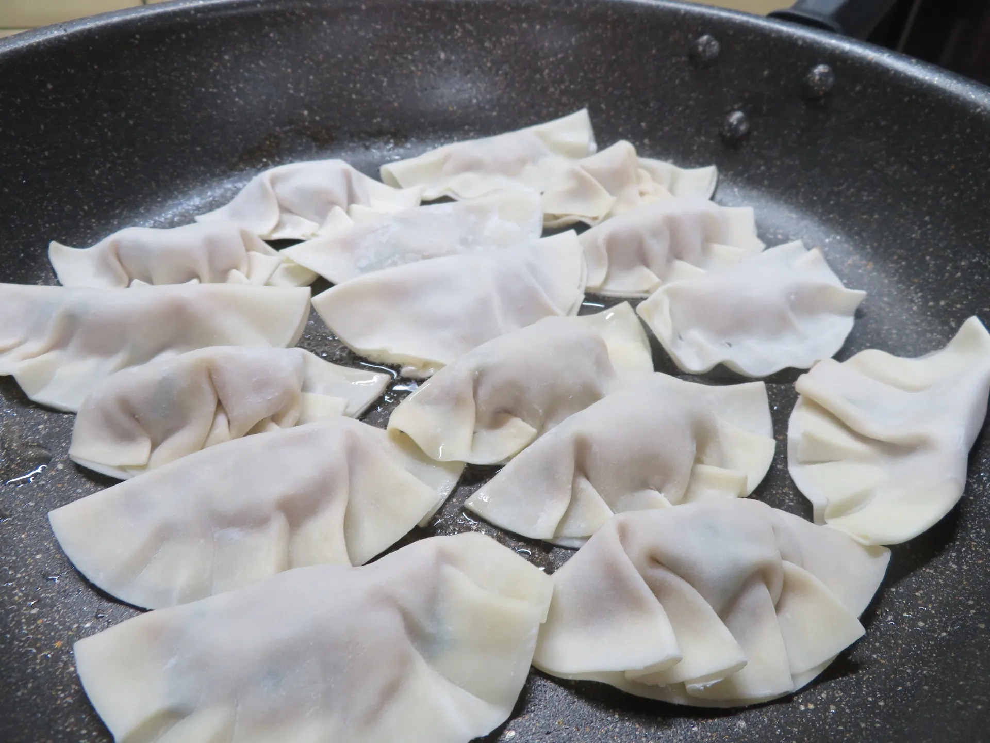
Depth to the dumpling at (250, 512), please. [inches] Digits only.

8.5

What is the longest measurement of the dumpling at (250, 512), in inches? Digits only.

3.4

